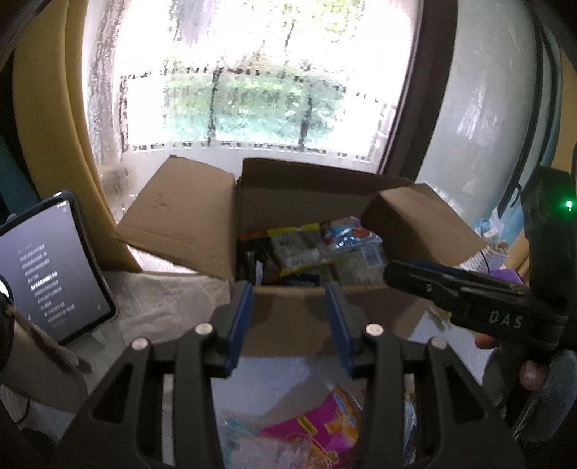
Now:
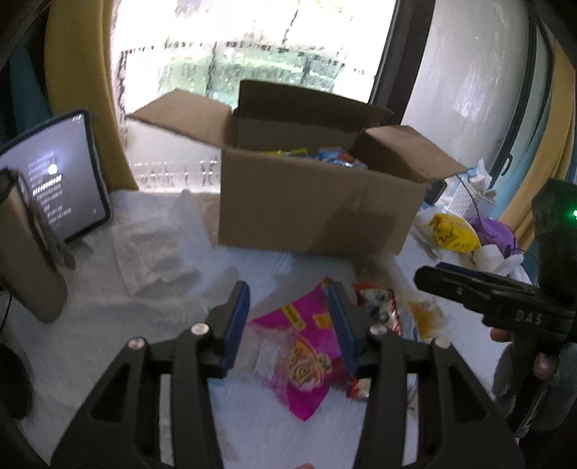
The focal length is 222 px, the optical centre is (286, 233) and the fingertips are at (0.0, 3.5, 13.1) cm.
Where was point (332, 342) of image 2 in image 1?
[340, 441]
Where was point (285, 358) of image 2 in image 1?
[301, 460]
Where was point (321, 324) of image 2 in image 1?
[331, 430]
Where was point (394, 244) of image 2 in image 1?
[405, 326]
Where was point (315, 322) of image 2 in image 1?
[327, 429]
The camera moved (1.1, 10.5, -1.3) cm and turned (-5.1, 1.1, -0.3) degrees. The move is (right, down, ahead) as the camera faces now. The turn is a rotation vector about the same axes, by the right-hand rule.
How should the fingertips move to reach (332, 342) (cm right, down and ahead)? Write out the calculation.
In image 1: (340, 441)
Lens distortion: too large to triangulate
Depth by eye ≈ 18.1 cm
Right of the camera ≈ 4.2 cm
Down from the camera ≈ 9.9 cm
From the fingertips = (right, down, depth) - fingertips = (4.2, 9.9, 18.1) - (0.0, 3.5, 13.1) = (4.2, 6.4, 5.0) cm
Would the fingertips close on that exact spot? no
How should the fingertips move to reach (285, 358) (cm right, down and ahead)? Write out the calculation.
In image 1: (301, 460)
Lens distortion: too large to triangulate
Depth by eye ≈ 16.3 cm
Right of the camera ≈ -0.1 cm
Down from the camera ≈ 10.3 cm
From the fingertips = (right, down, depth) - fingertips = (-0.1, 10.3, 16.3) - (0.0, 3.5, 13.1) = (-0.1, 6.8, 3.2) cm
Would the fingertips close on that exact spot? no
